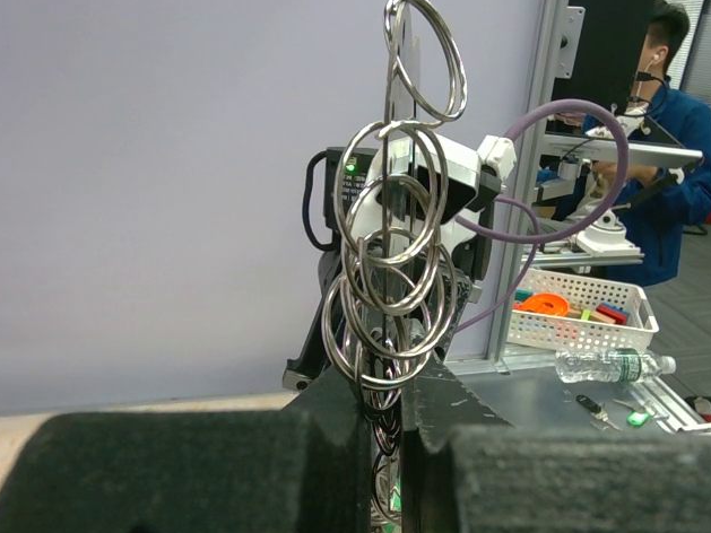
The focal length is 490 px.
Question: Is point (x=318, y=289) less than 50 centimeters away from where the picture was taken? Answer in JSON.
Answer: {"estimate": false}

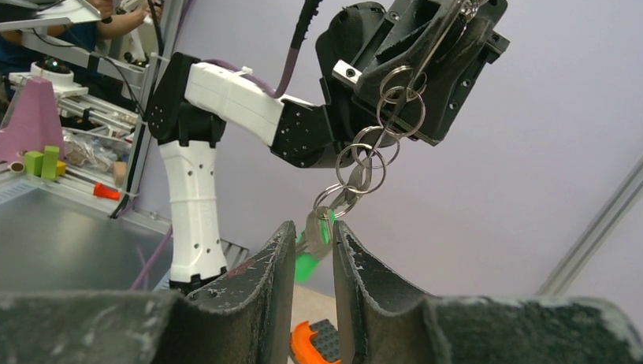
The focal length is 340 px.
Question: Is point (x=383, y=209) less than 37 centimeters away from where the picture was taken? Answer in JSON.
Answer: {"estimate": false}

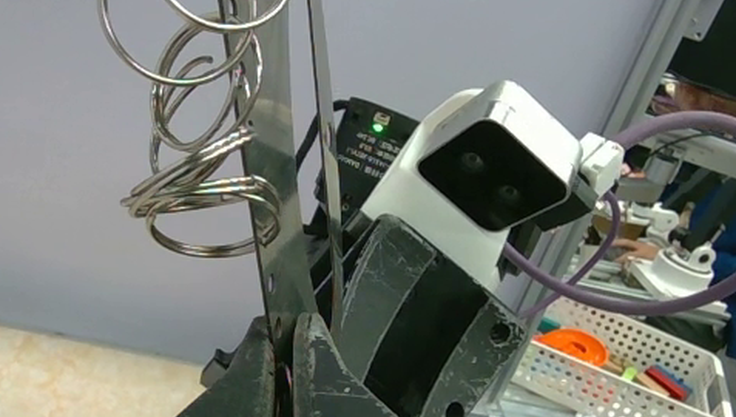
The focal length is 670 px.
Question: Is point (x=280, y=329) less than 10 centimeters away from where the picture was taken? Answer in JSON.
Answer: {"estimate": false}

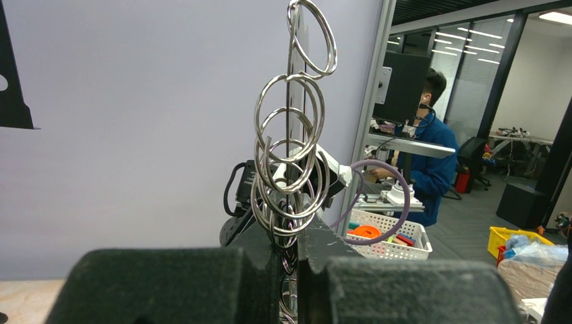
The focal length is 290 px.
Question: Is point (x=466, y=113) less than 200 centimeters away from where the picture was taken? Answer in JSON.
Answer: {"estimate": false}

